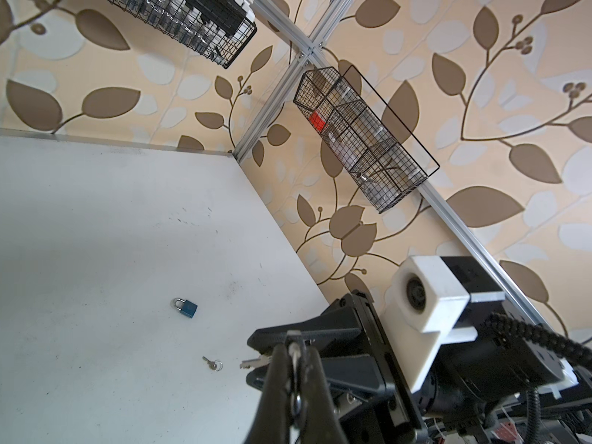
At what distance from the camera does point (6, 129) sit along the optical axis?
459 millimetres

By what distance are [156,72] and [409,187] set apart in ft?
2.065

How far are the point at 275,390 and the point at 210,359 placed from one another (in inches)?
17.48

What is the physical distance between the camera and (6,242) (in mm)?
358

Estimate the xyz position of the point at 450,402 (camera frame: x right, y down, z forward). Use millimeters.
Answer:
(129, 141, 206)

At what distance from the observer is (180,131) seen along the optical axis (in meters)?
0.716

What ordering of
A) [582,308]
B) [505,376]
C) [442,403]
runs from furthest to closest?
[582,308]
[442,403]
[505,376]

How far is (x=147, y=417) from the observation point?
0.347m

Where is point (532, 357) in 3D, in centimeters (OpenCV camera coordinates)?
(15.6, 8.4, 16.2)

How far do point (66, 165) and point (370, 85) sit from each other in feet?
2.373

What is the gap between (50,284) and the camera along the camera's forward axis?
1.190ft

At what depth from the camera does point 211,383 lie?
425 millimetres

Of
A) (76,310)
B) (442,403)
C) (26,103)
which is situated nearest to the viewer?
(442,403)

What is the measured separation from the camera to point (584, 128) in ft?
1.606

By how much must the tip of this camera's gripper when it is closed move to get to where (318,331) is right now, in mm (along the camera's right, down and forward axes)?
(16, 21, 78)

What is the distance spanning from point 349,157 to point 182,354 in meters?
0.520

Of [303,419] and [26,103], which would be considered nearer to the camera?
[303,419]

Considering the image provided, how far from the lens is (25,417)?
0.925 ft

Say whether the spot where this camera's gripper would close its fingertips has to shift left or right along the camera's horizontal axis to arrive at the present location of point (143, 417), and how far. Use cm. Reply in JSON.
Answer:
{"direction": "left", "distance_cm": 21.2}

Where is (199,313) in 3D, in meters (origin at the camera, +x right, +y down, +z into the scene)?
(-0.188, 0.167, 0.482)

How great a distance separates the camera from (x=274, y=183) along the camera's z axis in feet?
2.968

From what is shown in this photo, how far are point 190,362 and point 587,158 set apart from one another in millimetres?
842

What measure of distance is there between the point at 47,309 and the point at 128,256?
0.430 feet

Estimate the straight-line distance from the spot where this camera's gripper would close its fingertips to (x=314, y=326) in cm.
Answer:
8.5

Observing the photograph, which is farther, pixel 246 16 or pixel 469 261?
pixel 246 16

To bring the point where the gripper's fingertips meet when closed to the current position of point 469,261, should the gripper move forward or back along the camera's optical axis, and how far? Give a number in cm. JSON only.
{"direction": "forward", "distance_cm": 5.3}

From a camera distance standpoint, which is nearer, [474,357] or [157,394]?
[474,357]
